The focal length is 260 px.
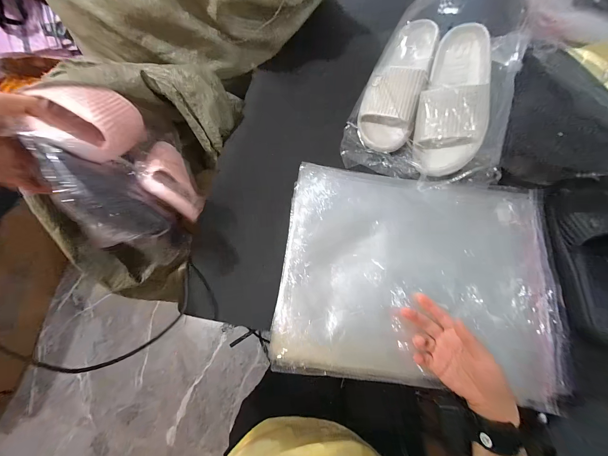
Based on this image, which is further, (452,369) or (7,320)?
(7,320)

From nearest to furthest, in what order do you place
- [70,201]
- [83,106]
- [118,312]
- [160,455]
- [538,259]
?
[70,201]
[83,106]
[538,259]
[160,455]
[118,312]

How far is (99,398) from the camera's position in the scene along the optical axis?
3.411ft

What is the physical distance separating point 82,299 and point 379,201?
55.12 inches

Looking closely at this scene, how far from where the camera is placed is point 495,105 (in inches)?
16.85

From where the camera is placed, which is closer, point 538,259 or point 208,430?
point 538,259

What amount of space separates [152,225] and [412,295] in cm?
37.7

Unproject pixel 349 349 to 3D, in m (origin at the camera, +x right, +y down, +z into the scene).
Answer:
(0.064, 0.171, 0.367)

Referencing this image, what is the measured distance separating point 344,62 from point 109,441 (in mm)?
1526

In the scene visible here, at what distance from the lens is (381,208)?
41.9 cm

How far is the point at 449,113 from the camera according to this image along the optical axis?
378mm

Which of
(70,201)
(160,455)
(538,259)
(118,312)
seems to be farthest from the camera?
(118,312)

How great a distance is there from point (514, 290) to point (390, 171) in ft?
0.86

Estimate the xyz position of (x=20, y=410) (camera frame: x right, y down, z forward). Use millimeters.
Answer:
(-1141, 733, 1042)

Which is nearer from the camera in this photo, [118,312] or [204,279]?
[204,279]

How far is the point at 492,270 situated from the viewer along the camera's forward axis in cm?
38.4

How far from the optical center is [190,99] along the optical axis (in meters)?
0.44

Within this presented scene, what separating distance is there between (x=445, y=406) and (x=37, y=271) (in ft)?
5.10

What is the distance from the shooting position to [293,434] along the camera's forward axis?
1.388 ft

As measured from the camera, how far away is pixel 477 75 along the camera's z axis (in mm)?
440

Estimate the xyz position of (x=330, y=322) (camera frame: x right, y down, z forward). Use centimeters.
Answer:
(3.8, 13.6, 37.6)

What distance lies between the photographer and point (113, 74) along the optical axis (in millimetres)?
378

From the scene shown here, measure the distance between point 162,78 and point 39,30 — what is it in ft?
3.33
